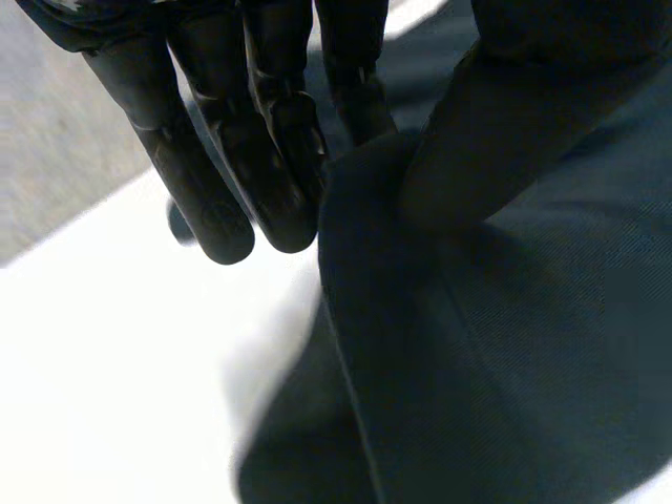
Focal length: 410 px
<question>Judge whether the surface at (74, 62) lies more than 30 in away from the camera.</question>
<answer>no</answer>
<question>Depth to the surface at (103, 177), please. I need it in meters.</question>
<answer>0.541 m</answer>
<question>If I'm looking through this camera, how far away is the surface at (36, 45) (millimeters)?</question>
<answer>466 mm</answer>
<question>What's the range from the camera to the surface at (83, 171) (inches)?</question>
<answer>20.7 in</answer>
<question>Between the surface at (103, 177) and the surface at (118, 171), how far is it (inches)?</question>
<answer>0.8 in</answer>
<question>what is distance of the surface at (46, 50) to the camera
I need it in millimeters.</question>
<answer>472 mm</answer>
